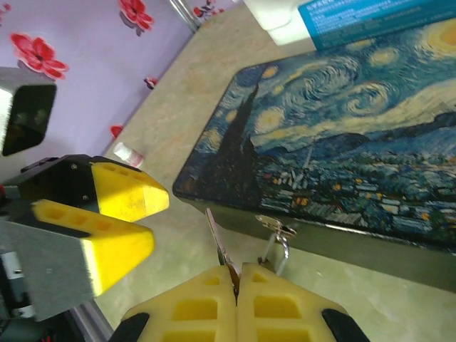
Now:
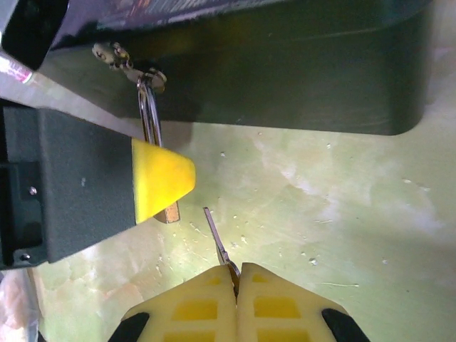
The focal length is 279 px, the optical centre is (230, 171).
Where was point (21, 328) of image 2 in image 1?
out of view
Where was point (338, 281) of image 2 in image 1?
out of view
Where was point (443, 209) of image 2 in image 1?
out of view
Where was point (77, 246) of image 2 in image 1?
moved
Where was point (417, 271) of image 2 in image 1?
out of view
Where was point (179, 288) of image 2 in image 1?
on the gripper
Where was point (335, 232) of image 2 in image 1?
out of view
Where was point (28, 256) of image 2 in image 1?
moved
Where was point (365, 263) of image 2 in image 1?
out of view
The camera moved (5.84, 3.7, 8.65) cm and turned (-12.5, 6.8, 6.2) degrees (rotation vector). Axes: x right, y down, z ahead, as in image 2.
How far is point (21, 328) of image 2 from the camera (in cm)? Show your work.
Same point in image 1: out of view, so can't triangulate
Estimated depth ≈ 20.8 cm
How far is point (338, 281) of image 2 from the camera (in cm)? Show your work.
Same point in image 1: out of view, so can't triangulate
Estimated depth ≈ 11.9 cm
